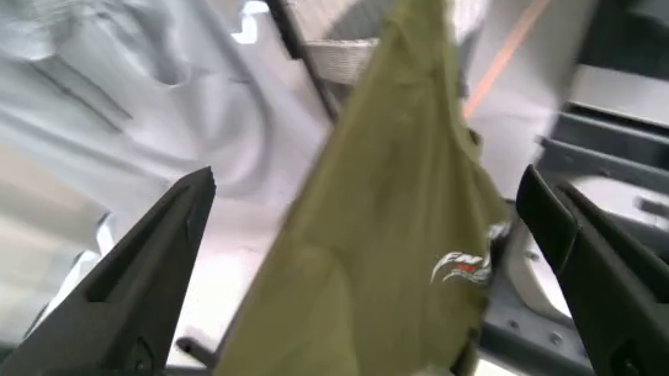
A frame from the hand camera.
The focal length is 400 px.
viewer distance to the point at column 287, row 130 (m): 0.726
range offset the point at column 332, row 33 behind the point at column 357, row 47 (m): 0.274
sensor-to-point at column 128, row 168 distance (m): 0.649
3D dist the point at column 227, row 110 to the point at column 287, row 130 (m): 0.164
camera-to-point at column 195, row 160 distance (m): 0.662
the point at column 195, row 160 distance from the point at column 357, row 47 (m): 0.424
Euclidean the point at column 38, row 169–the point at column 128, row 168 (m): 0.123
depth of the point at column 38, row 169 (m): 0.595
